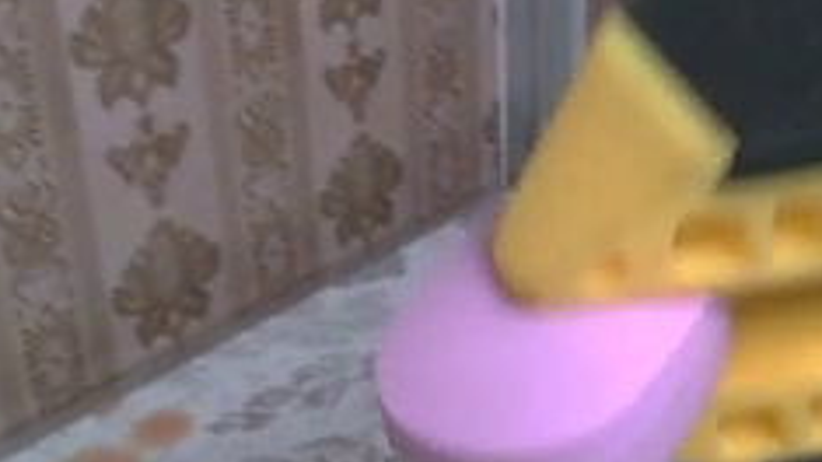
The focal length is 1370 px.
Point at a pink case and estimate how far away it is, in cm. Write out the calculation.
Location: (536, 397)
Edge pixels: (376, 347), (679, 445)
Size in the image = √((679 − 376)² + (445 − 347)²) = 318 px
Physical size ≈ 4.5 cm
Distance = focal length × physical size / size in the image = 1370 × 4.5 / 318 = 19.4 cm
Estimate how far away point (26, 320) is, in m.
0.655
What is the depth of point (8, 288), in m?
0.642
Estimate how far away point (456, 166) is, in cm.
88.9
